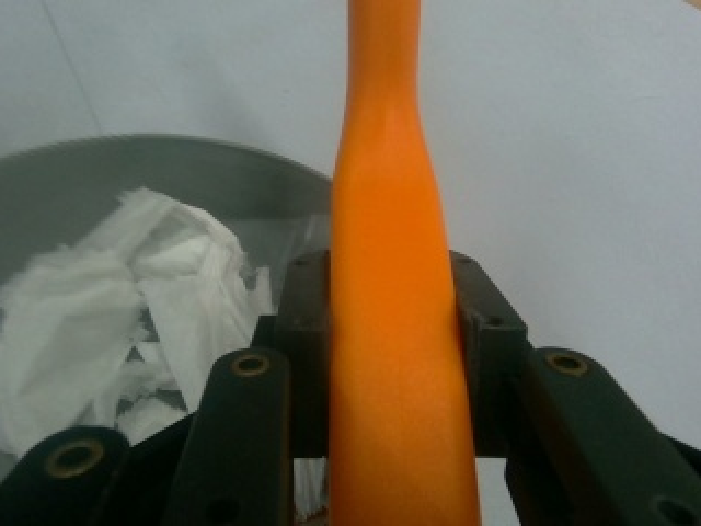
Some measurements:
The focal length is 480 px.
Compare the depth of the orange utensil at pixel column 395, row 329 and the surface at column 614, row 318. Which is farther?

The surface at column 614, row 318

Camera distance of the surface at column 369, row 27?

10.6 centimeters

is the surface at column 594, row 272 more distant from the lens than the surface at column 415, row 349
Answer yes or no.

Yes

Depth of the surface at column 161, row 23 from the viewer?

24.5 centimeters

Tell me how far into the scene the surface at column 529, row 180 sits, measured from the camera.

19.3 centimeters

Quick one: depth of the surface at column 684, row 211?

18.6 centimeters

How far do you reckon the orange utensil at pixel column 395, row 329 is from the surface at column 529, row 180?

13.6 centimeters

